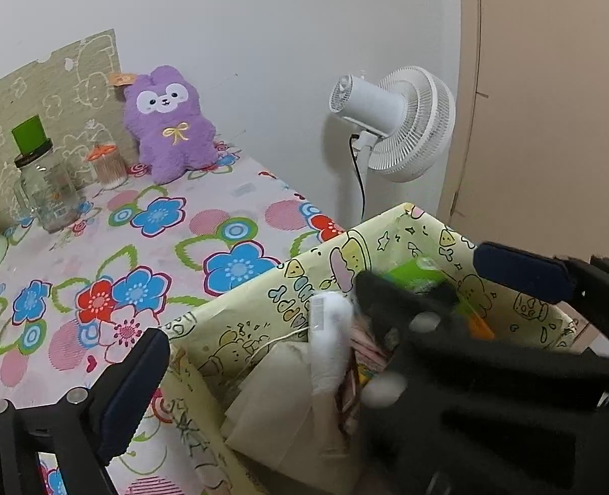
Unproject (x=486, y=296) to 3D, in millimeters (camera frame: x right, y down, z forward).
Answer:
(120, 32, 177)

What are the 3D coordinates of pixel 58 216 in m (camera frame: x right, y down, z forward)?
(-0.390, -0.050, 0.377)

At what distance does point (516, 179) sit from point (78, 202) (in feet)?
4.049

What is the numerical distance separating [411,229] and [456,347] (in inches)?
6.62

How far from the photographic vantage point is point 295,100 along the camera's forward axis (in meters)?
0.692

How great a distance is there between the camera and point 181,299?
28.6 cm

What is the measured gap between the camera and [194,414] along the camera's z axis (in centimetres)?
12.0

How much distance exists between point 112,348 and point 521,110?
3.812 feet

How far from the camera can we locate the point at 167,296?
28.9 centimetres

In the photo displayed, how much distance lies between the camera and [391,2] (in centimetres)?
65.5

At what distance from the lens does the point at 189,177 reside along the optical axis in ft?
1.563

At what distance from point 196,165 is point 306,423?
0.447 meters

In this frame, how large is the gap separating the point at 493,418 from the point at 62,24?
0.675m

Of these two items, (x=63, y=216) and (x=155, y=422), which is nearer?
(x=155, y=422)

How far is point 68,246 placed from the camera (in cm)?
35.9

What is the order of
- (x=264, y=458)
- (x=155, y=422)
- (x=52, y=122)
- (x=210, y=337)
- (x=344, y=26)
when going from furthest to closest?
(x=344, y=26) → (x=52, y=122) → (x=155, y=422) → (x=210, y=337) → (x=264, y=458)

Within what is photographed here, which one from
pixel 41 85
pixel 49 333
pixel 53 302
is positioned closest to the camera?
pixel 49 333

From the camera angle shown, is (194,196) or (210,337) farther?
(194,196)

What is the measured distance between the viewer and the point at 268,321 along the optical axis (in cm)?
18.1

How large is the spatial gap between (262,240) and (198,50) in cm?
44.1

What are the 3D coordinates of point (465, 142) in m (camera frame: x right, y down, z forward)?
(0.625, -0.398, 1.031)

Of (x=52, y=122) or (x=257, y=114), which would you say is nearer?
(x=52, y=122)

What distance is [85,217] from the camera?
1.358 feet
